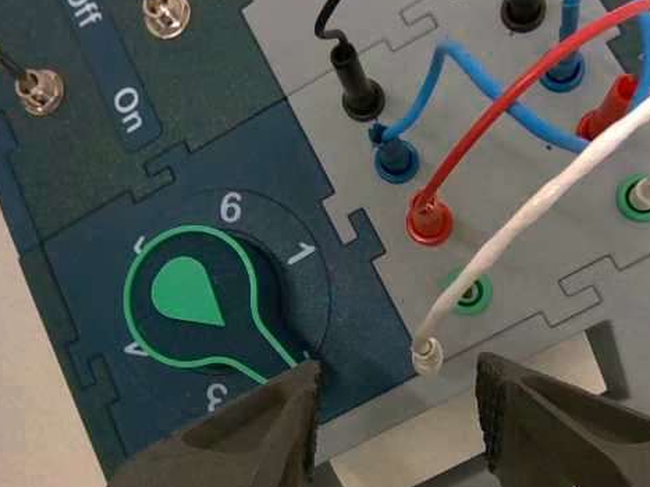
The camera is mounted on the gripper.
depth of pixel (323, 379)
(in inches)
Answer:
7.1 inches
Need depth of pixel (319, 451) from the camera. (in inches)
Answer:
7.0 inches
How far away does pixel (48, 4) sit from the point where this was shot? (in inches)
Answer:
9.1 inches
